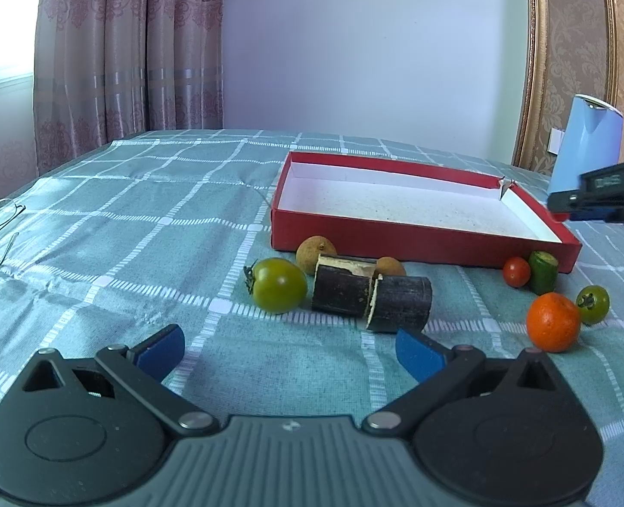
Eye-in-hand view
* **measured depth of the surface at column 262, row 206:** 12.6 in
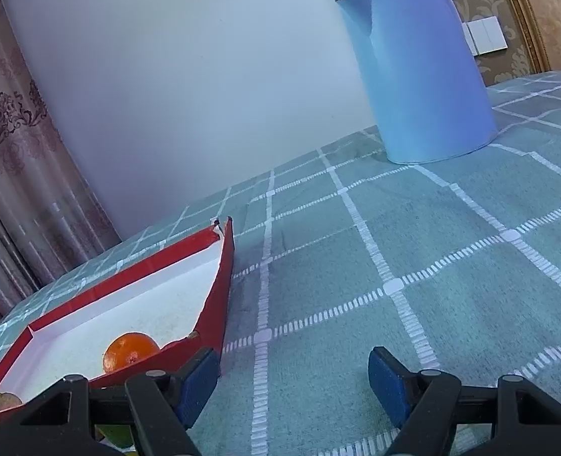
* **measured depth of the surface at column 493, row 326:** 6.2 in
